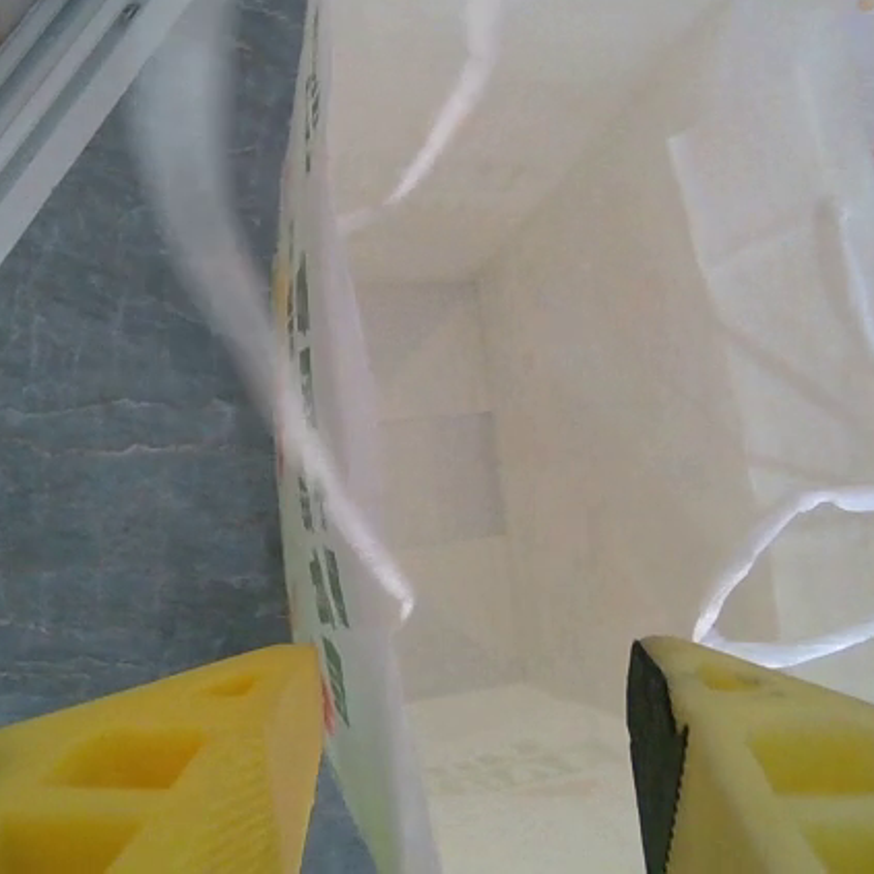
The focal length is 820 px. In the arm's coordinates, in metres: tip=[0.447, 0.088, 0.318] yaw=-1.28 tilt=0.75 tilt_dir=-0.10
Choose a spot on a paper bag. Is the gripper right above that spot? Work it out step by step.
Paper bag: pixel (602, 368)
Spot straight below the gripper: (255, 600)
Error right in the image ≈ 0.111 m
Error up in the image ≈ 0.086 m
Image right, in the arm's axes = (cos(yaw), sin(yaw)) = (cos(-1.28), sin(-1.28)) = (0.287, -0.958)
Image up, in the arm's axes = (-sin(yaw), cos(yaw)) = (0.958, 0.287)
Move = error right · image right + error up · image up = 0.111 · (0.287, -0.958) + 0.086 · (0.958, 0.287) = (0.114, -0.082) m
Goal = tip + move = (0.447, 0.088) + (0.114, -0.082) = (0.561, 0.006) m
Length of the move = √(0.114² + (-0.082)²) = 0.140 m
Lined up (within 0.02 m)? 0.140 ≥ 0.02, so no
